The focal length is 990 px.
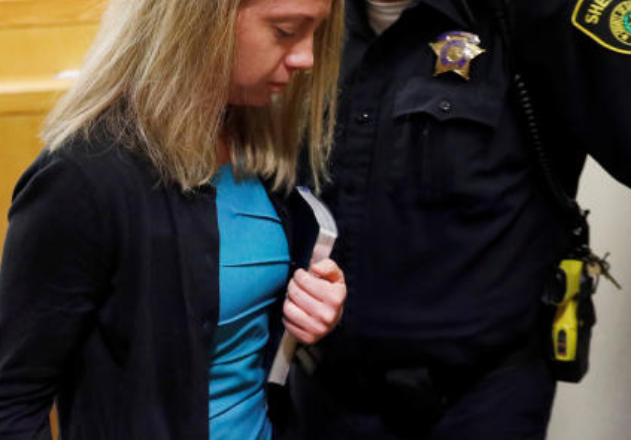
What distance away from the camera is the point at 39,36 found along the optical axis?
16.0ft

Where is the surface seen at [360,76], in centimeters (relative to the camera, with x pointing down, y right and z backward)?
(-21, 6, -151)

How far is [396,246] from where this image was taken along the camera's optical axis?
1.45 metres

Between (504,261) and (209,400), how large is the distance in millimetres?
506

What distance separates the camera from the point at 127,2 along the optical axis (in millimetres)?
1141

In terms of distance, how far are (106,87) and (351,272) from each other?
1.66ft

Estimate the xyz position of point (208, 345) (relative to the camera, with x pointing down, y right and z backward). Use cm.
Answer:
(14, -12, -112)

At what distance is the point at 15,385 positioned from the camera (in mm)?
1063

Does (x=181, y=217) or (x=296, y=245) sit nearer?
(x=181, y=217)

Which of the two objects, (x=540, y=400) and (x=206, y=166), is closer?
(x=206, y=166)

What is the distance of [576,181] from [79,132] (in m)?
0.75

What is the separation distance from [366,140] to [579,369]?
0.46 meters

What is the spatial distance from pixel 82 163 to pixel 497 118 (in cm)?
62

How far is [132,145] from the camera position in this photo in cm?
110

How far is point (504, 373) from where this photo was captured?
1481 mm

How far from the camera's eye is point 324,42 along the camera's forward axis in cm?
133

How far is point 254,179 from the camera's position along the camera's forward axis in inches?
49.5

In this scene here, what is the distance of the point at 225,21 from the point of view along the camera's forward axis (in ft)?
3.67

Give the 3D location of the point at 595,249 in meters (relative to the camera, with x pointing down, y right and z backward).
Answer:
(0.06, 0.52, -1.90)

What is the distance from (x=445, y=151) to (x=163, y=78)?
1.54ft
